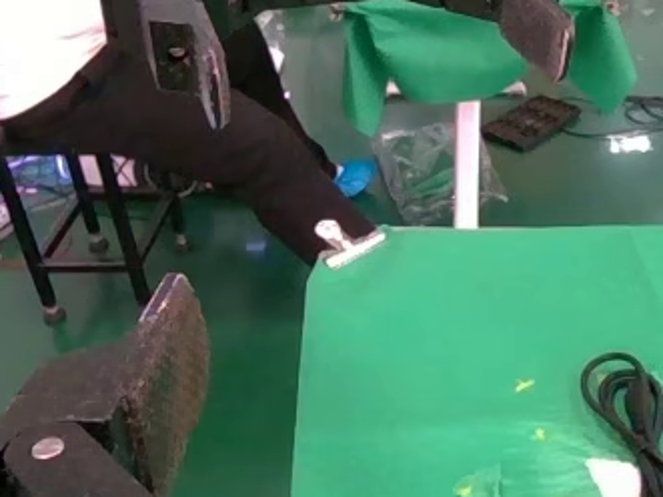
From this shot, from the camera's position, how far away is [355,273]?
86.1 centimetres

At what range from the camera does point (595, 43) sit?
5.536 ft

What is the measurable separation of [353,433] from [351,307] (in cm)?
16.0

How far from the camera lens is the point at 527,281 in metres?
0.827

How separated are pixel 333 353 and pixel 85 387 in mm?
654

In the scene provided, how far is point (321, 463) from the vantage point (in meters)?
0.662

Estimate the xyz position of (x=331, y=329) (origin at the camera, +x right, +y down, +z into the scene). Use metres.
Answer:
(0.002, 0.073, 0.793)

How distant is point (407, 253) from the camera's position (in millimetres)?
885

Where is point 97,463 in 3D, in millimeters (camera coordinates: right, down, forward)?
(-25, 24, 99)

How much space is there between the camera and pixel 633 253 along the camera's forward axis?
0.851 meters

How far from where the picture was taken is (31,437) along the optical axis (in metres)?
0.104

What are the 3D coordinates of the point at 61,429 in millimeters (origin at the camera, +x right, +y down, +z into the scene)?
(-31, 21, 105)

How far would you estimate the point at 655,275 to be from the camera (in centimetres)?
81.9

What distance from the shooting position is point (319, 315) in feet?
2.655
